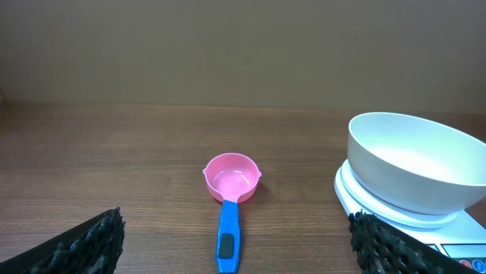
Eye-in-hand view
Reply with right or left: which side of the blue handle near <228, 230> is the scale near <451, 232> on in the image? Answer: Right
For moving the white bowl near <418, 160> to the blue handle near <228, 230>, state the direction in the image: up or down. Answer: Down
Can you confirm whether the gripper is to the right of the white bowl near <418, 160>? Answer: Nope
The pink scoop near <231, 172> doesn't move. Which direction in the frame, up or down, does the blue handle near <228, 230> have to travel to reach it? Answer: Up
